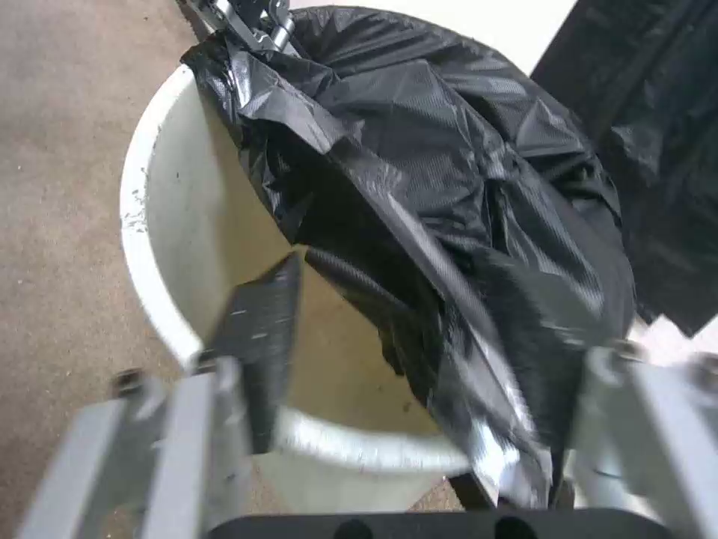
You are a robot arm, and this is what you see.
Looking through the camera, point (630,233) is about 0.436 meters away.
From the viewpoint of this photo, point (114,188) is 0.684 meters away.
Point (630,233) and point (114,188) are 0.839 meters apart.
